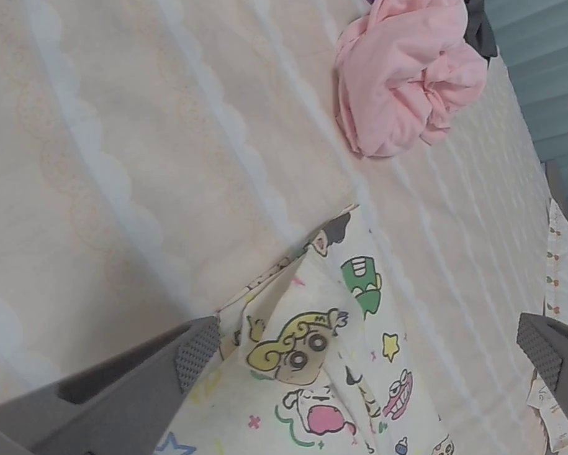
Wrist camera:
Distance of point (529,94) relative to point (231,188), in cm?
It's about 150.6 centimeters.
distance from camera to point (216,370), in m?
It's 0.163 meters away.
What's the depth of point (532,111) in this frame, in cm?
Its depth is about 110.4 centimeters.
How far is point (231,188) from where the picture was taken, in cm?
Roughly 19.5 centimeters.
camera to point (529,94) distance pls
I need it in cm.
Roughly 106.3 centimeters from the viewpoint.
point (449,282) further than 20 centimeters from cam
yes
